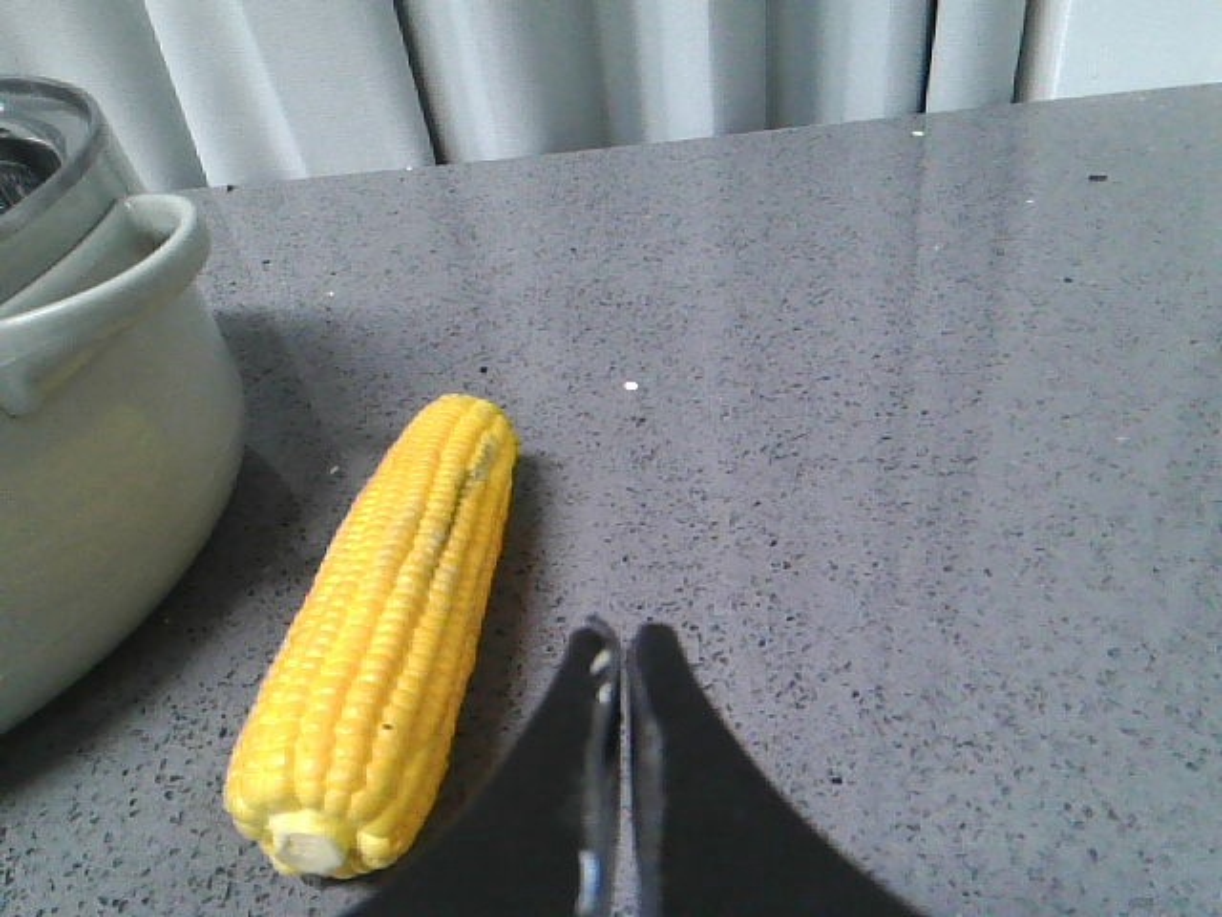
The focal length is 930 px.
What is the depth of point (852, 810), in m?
0.228
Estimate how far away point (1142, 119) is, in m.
0.507
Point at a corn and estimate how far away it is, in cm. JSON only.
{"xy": [340, 753], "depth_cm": 20.5}
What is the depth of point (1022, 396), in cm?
34.2
